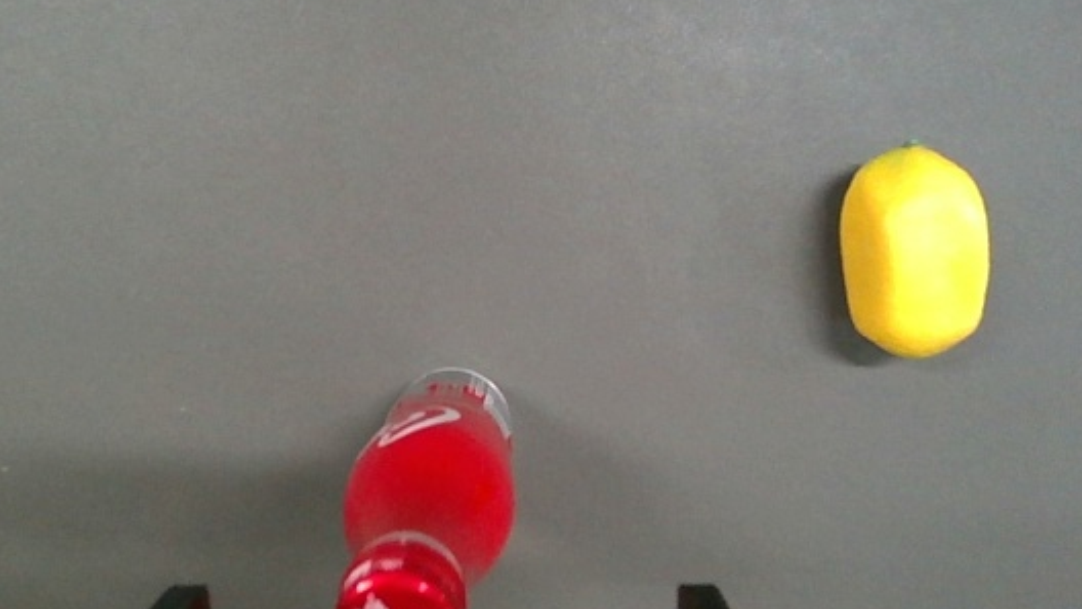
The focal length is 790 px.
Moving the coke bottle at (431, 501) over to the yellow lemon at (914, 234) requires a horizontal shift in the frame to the right.
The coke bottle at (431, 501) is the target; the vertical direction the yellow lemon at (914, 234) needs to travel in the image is down.
